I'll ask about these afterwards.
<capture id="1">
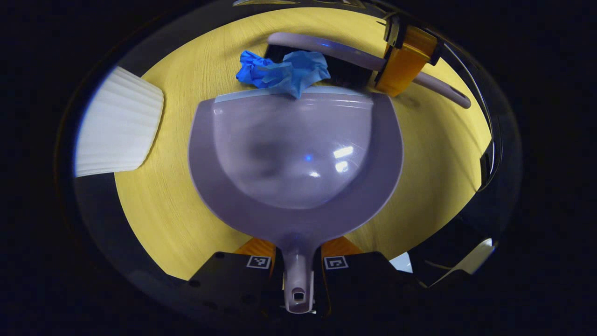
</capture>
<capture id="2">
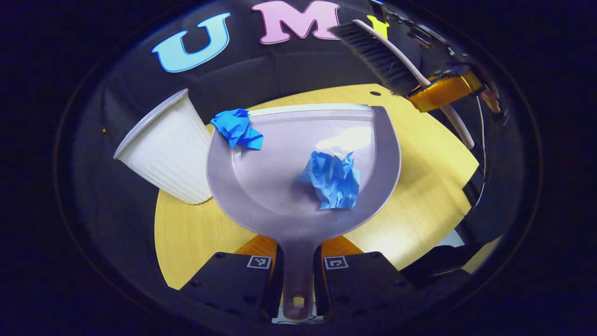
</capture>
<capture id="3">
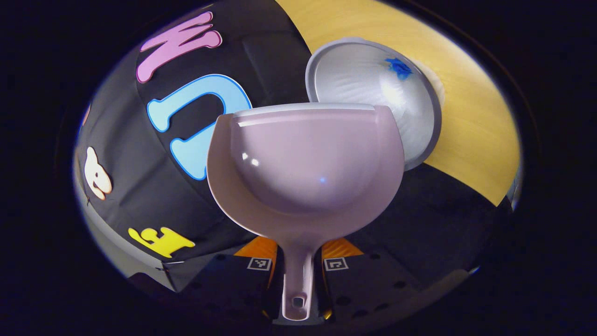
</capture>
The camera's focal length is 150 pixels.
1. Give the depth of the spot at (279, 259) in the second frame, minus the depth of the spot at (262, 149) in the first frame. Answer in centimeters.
-4.6
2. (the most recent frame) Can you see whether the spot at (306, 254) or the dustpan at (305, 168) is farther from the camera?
dustpan at (305, 168)
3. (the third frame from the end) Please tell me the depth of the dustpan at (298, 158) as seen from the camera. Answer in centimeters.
12.9
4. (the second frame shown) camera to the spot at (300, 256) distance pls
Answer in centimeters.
9.4
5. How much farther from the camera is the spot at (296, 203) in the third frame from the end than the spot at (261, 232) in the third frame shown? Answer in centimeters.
2.7
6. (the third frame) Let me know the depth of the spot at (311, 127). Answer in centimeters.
12.3
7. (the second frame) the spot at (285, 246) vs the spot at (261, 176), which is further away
spot at (261, 176)
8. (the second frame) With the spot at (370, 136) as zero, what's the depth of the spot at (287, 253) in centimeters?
-4.6
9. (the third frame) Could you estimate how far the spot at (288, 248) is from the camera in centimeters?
9.6
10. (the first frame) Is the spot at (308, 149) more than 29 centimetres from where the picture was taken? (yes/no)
No.
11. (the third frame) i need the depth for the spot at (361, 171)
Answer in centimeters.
12.1
